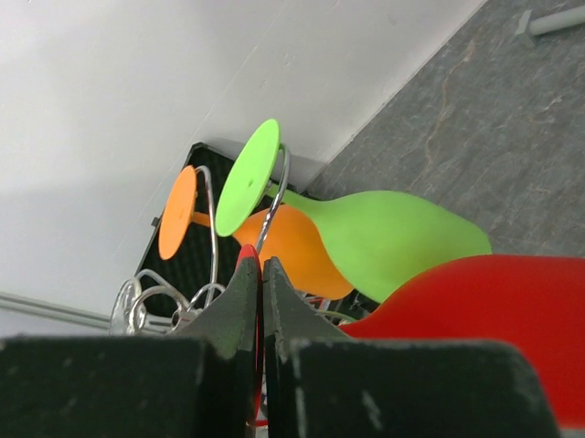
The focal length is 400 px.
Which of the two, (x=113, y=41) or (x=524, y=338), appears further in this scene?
(x=113, y=41)

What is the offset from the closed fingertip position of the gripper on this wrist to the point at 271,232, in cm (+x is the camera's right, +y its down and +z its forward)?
(-0.6, -0.6, 17.6)

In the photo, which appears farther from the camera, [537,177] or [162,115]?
[162,115]

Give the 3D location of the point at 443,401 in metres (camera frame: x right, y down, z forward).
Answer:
(0.012, 0.014, 0.032)

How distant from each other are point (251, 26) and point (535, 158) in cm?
42.4

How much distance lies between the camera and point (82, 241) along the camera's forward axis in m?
0.837

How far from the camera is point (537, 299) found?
0.159 m

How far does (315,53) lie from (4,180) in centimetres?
61.0

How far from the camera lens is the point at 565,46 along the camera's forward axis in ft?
1.574

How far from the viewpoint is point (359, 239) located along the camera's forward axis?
250 mm

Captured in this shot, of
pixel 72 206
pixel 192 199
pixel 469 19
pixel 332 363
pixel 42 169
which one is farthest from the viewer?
pixel 72 206

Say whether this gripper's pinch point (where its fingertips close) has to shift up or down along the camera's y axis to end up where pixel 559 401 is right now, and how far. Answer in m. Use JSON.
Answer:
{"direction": "down", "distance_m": 0.052}

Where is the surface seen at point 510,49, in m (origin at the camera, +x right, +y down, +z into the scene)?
(0.285, -0.223, 0.536)

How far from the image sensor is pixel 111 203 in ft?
2.560

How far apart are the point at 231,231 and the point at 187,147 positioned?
54.9 centimetres

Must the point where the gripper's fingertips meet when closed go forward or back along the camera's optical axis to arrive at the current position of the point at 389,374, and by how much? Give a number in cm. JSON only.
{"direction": "back", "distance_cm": 11.6}

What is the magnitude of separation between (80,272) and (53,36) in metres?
0.549

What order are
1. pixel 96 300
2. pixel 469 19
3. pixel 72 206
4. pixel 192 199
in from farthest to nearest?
pixel 96 300 > pixel 72 206 > pixel 469 19 > pixel 192 199

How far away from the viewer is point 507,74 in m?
0.526

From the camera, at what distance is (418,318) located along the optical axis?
16.4cm

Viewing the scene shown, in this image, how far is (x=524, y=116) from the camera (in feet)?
1.601

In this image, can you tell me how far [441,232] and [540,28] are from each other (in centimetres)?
39.2

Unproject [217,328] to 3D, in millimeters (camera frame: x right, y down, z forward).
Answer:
(-16, 23, 81)

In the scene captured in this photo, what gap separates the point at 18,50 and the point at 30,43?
2.3cm

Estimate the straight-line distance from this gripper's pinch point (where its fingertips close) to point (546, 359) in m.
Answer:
0.113

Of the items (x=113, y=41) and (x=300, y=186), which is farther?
(x=300, y=186)

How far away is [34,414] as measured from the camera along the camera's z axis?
2.9 cm
